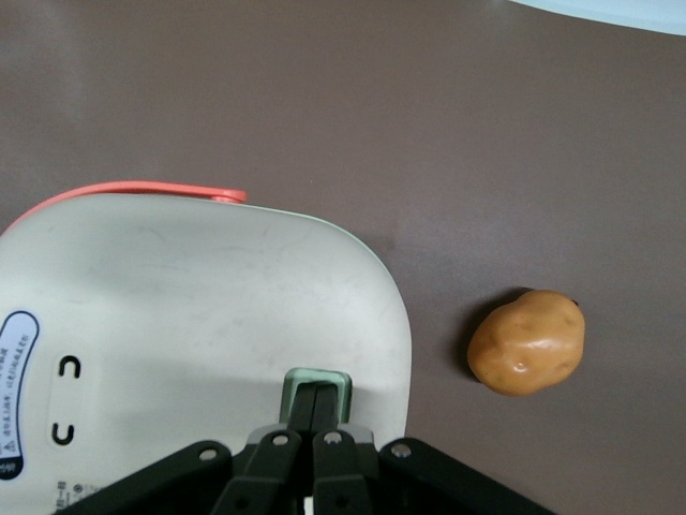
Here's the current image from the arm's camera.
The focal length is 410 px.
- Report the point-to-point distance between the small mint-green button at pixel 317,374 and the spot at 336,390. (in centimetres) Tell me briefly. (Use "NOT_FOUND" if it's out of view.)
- 1.1 centimetres or so.
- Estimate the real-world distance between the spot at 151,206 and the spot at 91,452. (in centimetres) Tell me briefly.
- Around 9.7 centimetres.
